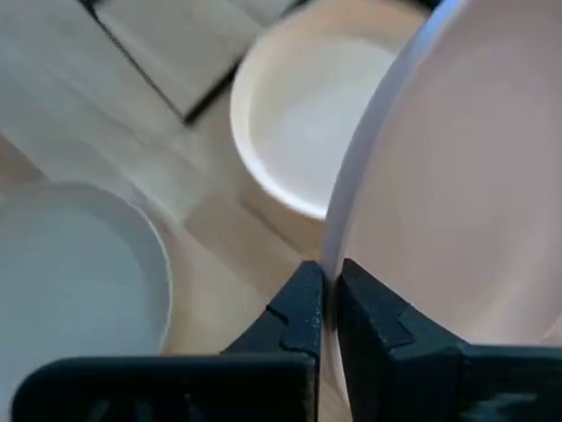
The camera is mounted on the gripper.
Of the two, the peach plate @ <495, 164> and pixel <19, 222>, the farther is pixel <19, 222>.
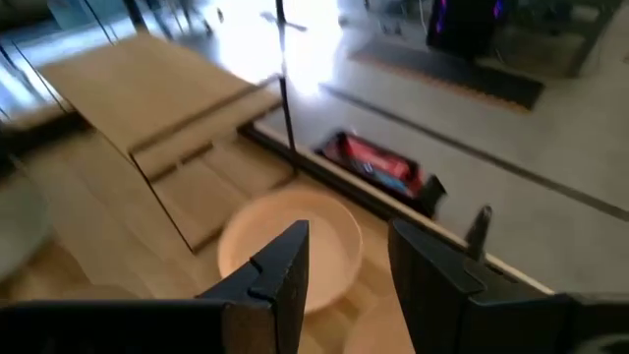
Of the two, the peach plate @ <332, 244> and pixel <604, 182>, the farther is pixel <604, 182>.
